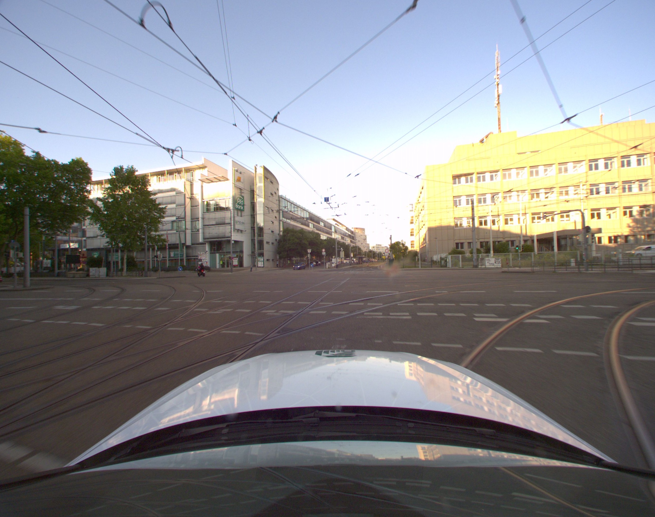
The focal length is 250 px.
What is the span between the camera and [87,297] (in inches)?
510

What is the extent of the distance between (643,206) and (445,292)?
61236 mm

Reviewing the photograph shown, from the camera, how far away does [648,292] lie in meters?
9.91

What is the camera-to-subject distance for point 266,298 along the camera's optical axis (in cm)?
1090

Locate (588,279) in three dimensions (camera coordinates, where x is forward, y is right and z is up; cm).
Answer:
(1593, 1664, -145)

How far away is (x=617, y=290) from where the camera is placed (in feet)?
34.5

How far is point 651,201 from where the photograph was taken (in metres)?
44.0

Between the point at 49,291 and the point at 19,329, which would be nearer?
the point at 19,329

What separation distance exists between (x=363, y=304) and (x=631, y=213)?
232ft

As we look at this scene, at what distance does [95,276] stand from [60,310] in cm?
3705

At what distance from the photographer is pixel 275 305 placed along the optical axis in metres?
9.16

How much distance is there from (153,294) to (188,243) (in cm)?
5510

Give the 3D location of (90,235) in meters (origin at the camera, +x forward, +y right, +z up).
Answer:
(68.76, -67.88, 6.05)

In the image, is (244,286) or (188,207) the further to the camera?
(188,207)

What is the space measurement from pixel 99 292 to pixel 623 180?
75.9 metres

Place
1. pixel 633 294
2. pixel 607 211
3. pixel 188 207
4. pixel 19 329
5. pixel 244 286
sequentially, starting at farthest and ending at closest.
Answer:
pixel 188 207
pixel 607 211
pixel 244 286
pixel 633 294
pixel 19 329

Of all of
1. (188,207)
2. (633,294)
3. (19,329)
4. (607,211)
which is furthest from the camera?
(188,207)

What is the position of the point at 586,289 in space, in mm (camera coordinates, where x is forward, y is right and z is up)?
(11189, 11622, -1450)

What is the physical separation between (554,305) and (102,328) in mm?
12955

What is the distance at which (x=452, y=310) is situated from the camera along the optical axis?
7247 mm

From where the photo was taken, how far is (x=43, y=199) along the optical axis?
38.4m

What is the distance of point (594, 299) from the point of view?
8490mm
